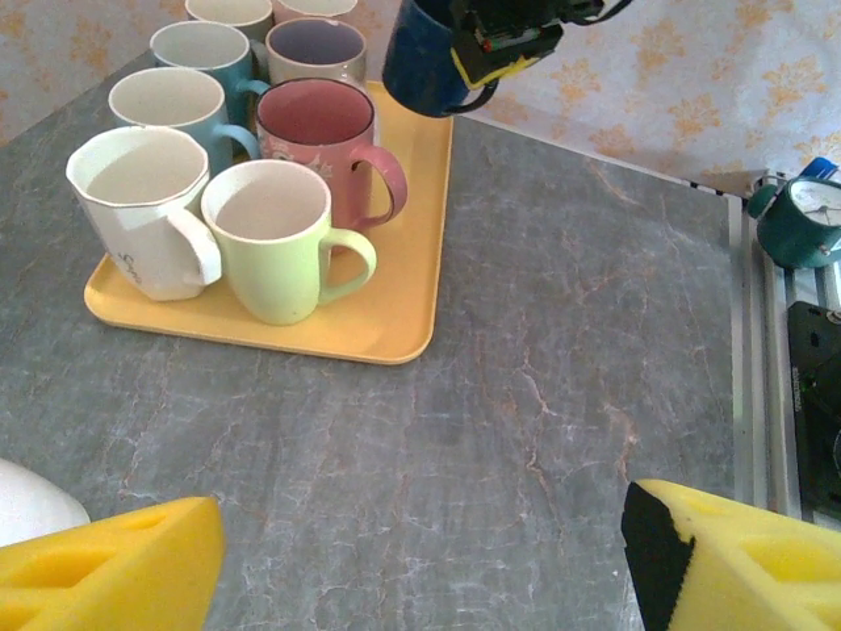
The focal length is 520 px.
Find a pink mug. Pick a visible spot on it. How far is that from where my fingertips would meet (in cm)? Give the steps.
Where the fingertips would meet: at (420, 508), depth ≈ 9.4 cm
Pink mug: at (313, 121), depth ≈ 41.8 cm
Forward = object depth - fingertip depth = 41.8 - 9.4 = 32.4 cm
Right of the fingertips ≈ -8.3 cm
Down from the fingertips ≈ -19.3 cm
Distance = √(forward² + right² + down²) = √(32.4² + (-8.3)² + (-19.3)²) = 38.6 cm
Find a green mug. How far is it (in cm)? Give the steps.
Location: (798, 229)
Edge pixels: (793, 179), (793, 268)
Apparent size = 268 - 179 = 89 px
Physical size ≈ 8.8 cm
Distance = focal length × physical size / apparent size = 520 × 8.8 / 89 = 51.4 cm
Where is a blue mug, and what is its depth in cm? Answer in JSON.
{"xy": [422, 79], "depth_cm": 42.9}
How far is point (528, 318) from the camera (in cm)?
43.6
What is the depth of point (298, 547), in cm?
31.2
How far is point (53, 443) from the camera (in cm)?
33.4
